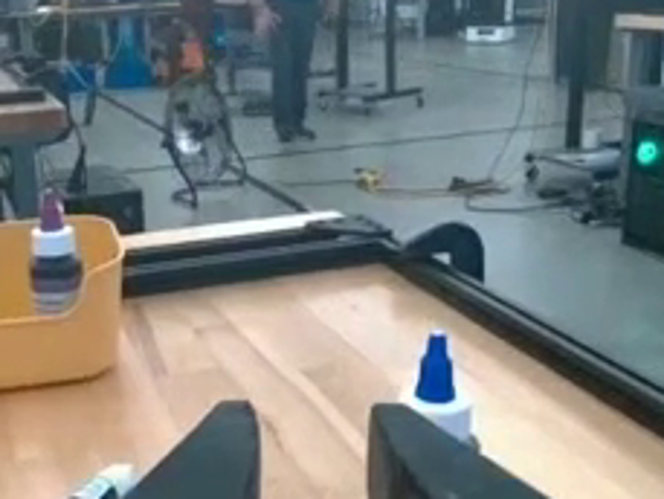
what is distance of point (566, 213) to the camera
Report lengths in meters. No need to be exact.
~4.29 meters

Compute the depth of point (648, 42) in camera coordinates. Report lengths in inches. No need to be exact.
~147 inches

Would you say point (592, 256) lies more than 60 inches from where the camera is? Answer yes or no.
yes

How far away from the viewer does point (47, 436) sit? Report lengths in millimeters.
~525 millimeters

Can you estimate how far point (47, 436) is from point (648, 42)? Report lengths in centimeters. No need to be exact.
~360 centimeters

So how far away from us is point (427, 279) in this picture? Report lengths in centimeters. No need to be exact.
~77 centimeters

